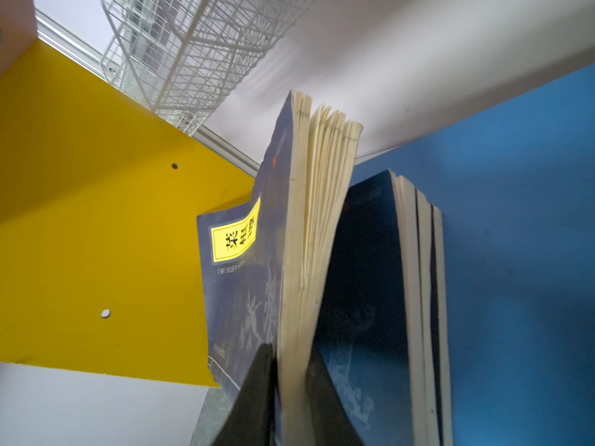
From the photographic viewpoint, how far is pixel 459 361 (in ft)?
0.41

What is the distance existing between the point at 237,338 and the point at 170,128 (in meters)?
0.20

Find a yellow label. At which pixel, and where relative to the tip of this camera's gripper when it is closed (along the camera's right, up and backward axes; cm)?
(234, 236), offset (-4.1, 3.9, -8.5)

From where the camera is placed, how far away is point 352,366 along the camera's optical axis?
11.7 cm

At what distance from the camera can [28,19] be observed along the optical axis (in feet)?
0.52

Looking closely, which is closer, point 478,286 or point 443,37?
point 478,286

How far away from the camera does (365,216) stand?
129 mm

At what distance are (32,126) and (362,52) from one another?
337 mm

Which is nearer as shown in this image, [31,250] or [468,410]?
[468,410]

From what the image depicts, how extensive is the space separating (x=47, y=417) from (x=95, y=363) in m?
0.43

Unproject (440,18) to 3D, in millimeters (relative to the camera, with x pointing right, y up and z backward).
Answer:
(146, 197, -257)

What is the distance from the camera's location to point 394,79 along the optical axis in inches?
13.04

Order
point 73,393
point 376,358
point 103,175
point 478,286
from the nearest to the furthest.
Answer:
point 376,358, point 478,286, point 103,175, point 73,393

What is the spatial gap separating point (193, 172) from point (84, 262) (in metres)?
0.11

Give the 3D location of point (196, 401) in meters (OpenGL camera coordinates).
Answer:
(-0.225, -0.372, -0.559)

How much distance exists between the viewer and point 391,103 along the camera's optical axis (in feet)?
1.20

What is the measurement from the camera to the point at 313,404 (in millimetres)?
68

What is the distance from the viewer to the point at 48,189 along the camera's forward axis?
17.2 centimetres
